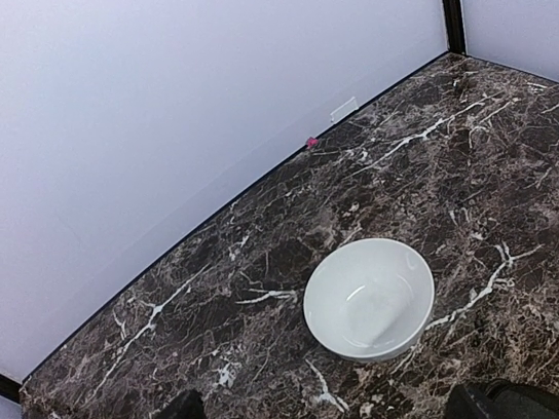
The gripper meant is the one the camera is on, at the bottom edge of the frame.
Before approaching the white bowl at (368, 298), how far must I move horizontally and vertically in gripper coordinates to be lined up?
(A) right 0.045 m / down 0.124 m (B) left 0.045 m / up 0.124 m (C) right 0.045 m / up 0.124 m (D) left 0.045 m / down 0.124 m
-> A
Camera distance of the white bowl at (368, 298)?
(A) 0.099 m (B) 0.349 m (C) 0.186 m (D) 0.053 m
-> B
